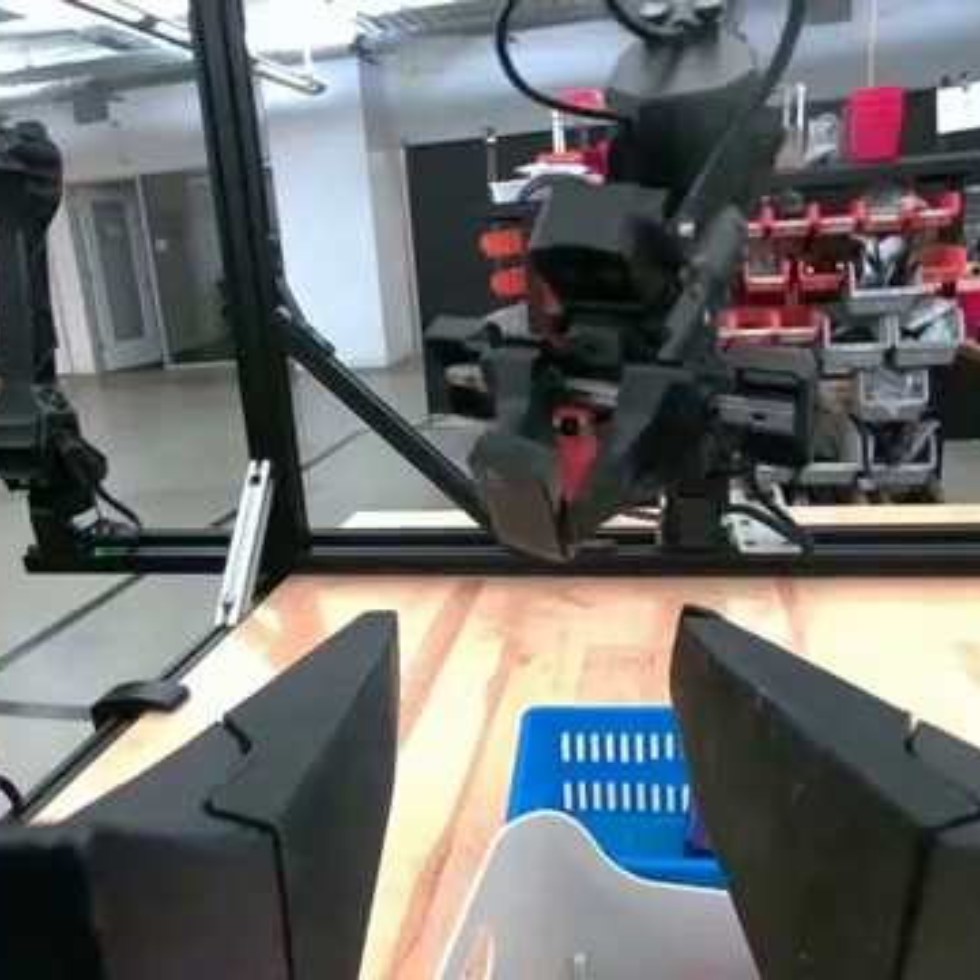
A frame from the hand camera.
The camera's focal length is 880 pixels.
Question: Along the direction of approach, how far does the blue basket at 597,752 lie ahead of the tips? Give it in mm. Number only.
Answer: 249

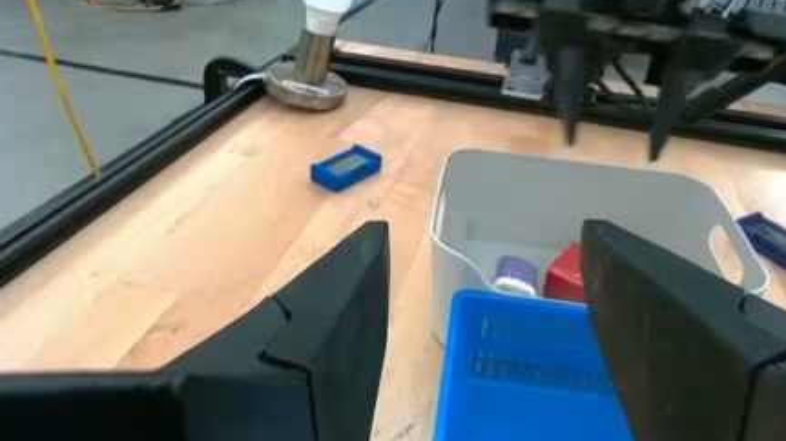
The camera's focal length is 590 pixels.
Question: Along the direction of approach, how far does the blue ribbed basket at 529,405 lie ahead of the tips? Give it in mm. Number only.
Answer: 165

